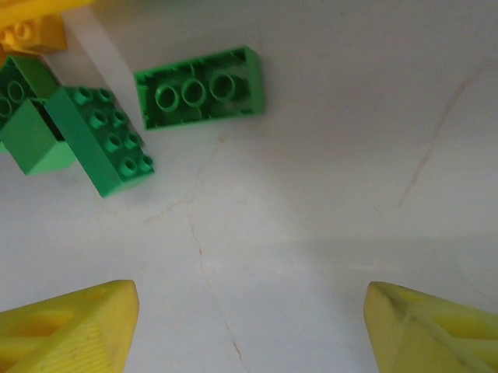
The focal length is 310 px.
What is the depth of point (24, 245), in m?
0.254
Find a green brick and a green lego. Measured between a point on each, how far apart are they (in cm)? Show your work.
Green brick: pixel (32, 137), depth ≈ 18.1 cm
Green lego: pixel (215, 87), depth ≈ 15.1 cm
Difference in the image plane ≈ 11.4 cm
Depth difference = 18.1 − 15.1 = 3.0 cm
Distance = √(difference in the image plane² + depth difference²) = √(11.4² + 3.0²) = 11.8 cm
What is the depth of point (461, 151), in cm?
14.3
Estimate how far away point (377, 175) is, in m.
0.157
